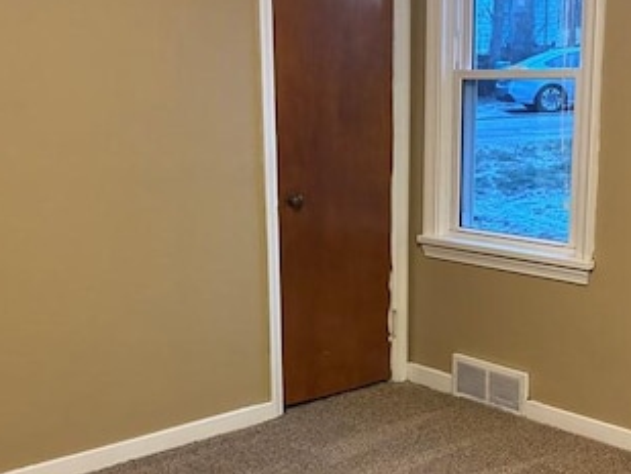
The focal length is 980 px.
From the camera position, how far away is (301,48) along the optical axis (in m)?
3.81

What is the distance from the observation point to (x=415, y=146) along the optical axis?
418cm

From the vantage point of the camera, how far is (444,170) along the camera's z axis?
13.5ft

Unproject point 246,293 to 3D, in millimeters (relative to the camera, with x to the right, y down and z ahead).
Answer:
(-269, 219, 3781)

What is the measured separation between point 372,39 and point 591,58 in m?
0.94

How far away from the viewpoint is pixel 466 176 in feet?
13.5

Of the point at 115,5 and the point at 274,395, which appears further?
the point at 274,395

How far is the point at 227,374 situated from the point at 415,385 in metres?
0.96

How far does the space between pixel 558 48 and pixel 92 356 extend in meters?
2.01

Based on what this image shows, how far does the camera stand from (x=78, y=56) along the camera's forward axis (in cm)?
323

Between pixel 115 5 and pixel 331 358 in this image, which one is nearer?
pixel 115 5

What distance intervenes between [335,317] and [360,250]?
0.30m

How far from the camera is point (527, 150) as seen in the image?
3842mm

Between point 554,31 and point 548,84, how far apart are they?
19cm

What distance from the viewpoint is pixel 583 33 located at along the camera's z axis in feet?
11.4

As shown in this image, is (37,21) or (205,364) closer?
(37,21)

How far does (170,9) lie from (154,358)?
123 cm

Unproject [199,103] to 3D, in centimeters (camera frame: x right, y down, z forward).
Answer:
(-41, -47, 353)

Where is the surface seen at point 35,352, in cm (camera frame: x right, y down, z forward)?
(-94, 39, 328)

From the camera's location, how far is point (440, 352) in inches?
166

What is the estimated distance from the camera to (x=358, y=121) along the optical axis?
403 cm
